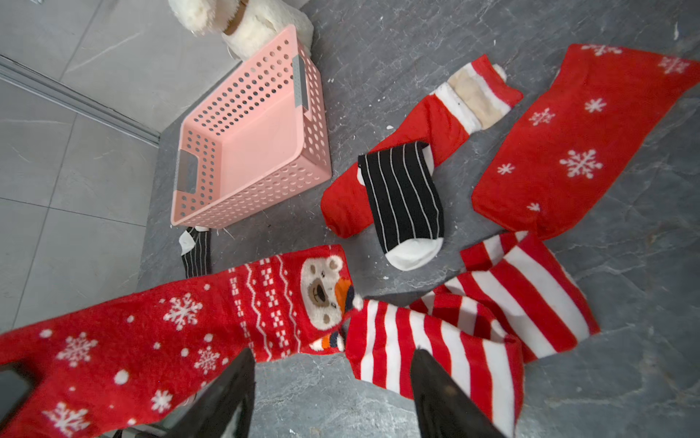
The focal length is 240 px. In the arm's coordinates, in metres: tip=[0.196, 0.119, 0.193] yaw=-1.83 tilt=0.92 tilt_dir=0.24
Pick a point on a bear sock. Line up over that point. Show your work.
Bear sock: at (152, 334)
Spot straight below the gripper: (428, 329)
Gap right in the image ≈ -0.137 m
Gap up in the image ≈ 0.001 m
Image right, in the arm's axes = (cos(yaw), sin(yaw)) = (cos(-1.83), sin(-1.83)) = (-0.256, -0.967)
Image up, in the arm's axes = (-sin(yaw), cos(yaw)) = (0.967, -0.256)
Move = gap right × image right + gap up × image up = -0.137 × (-0.256, -0.967) + 0.001 × (0.967, -0.256) = (0.036, 0.132) m
Goal = tip + move = (0.196, 0.119) + (0.036, 0.132) = (0.232, 0.251) m
Length of the move = √(0.036² + 0.132²) = 0.137 m
Lined up already (within 0.02 m)? 0.137 ≥ 0.02, so no
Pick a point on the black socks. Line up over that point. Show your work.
Black socks: at (401, 205)
Spot straight below the gripper: (428, 329)
Gap right in the image ≈ -0.022 m
Gap up in the image ≈ 0.116 m
Image right, in the arm's axes = (cos(yaw), sin(yaw)) = (cos(-1.83), sin(-1.83)) = (-0.256, -0.967)
Image up, in the arm's axes = (-sin(yaw), cos(yaw)) = (0.967, -0.256)
Move = gap right × image right + gap up × image up = -0.022 × (-0.256, -0.967) + 0.116 × (0.967, -0.256) = (0.118, -0.008) m
Goal = tip + move = (0.196, 0.119) + (0.118, -0.008) = (0.314, 0.111) m
Length of the move = √(0.118² + (-0.008)²) = 0.118 m
Lined up already (within 0.02 m)? 0.118 ≥ 0.02, so no
